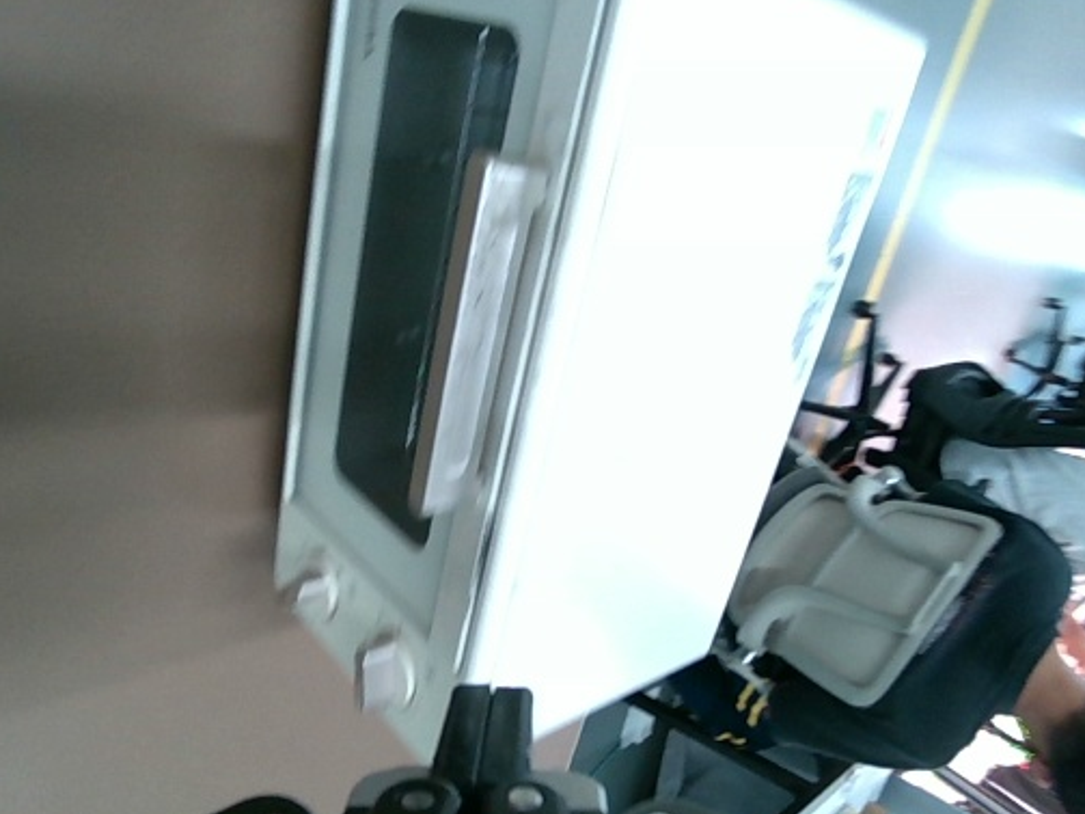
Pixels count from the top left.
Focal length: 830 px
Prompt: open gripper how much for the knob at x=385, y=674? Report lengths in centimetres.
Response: 2.8cm

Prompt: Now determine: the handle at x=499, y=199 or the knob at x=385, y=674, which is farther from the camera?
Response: the knob

